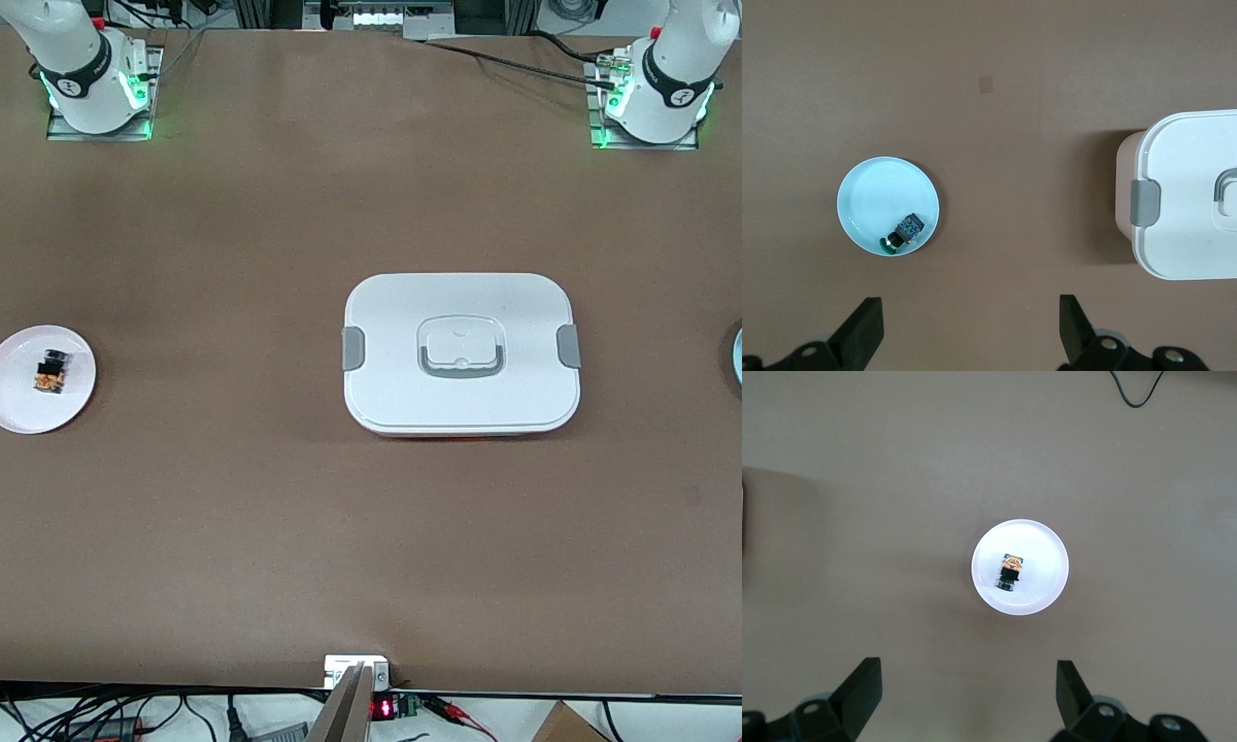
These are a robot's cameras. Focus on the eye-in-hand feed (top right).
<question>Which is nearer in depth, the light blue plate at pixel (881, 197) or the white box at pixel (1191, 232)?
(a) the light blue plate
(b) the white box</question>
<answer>b</answer>
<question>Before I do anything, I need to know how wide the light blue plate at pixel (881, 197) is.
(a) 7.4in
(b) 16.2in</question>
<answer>a</answer>
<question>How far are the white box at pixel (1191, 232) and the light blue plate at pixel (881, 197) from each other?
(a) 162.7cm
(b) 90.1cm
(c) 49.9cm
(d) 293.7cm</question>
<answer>c</answer>
